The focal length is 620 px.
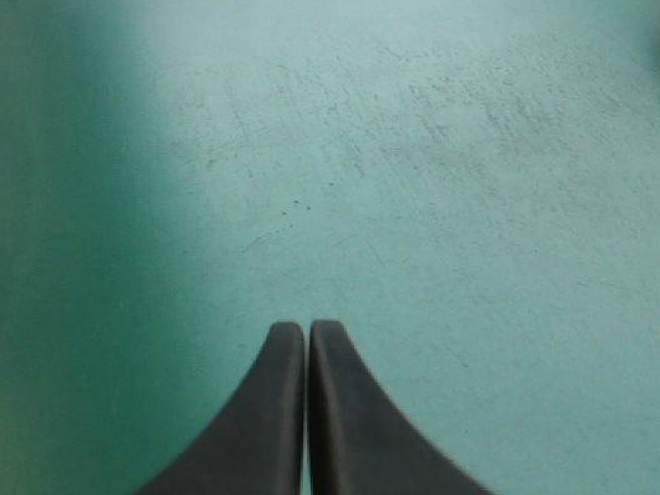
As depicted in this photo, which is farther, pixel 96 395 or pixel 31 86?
pixel 31 86

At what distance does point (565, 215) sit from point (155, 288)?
255 mm

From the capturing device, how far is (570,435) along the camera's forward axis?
0.966ft

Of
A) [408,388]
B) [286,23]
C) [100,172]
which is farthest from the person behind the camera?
[286,23]

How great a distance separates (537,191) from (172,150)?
10.23 inches

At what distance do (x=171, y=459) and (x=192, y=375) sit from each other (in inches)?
1.71

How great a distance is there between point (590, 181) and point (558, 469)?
205 millimetres

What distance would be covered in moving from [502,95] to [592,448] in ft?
0.955

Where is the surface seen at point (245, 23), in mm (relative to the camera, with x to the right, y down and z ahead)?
(-84, -223, 597)

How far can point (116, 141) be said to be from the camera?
46.5cm

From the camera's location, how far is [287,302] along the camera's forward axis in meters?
0.351

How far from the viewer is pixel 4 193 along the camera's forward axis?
0.426 meters

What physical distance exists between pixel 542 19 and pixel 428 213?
0.298 meters

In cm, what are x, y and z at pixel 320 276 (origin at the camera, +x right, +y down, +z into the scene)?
(-0.6, 1.7, 36.3)

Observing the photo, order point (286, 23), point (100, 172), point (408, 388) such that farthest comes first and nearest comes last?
point (286, 23), point (100, 172), point (408, 388)

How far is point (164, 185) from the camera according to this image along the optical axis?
1.399ft

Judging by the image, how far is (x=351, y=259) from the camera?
37.2 cm

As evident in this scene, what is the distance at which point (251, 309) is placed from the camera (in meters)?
0.348

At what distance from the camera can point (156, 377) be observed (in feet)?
1.052

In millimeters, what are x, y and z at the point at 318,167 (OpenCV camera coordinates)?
(-8, -57, 435)

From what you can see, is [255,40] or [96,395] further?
[255,40]

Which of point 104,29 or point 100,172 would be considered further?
point 104,29

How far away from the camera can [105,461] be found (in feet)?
0.953
